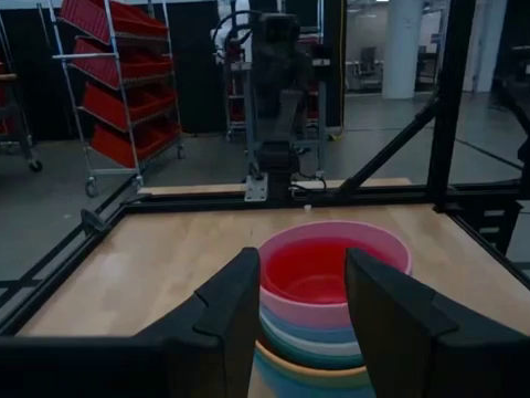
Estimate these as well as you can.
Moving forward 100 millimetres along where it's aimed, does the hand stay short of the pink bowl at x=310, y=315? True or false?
true
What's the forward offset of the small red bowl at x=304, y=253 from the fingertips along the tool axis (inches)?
Around 10.4 inches to go.
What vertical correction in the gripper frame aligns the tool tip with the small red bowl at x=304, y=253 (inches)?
You'd move 5.4 inches down.
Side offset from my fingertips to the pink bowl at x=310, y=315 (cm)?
1.9 centimetres right, more or less.
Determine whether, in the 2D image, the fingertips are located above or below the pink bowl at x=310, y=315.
In the 2D image, the fingertips are above the pink bowl at x=310, y=315.
